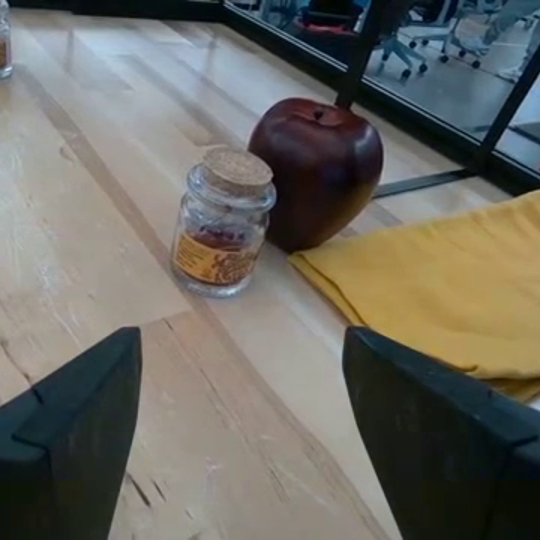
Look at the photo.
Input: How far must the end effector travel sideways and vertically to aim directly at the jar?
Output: 0.2 centimeters to the left; 0.2 centimeters up
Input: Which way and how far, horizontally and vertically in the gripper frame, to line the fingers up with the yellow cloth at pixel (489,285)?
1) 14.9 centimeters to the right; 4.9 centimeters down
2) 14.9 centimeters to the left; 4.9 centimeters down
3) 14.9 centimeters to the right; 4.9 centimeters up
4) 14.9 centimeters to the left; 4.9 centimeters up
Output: 1)
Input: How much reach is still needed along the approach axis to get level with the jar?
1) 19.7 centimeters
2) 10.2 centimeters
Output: 2)
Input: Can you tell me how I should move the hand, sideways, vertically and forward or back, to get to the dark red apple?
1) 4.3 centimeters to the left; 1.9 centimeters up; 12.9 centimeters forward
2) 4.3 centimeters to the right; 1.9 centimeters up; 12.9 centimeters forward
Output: 2)
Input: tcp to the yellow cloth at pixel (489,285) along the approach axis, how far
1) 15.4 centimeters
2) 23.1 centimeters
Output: 1)
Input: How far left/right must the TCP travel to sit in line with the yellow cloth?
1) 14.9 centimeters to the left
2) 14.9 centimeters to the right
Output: 2)
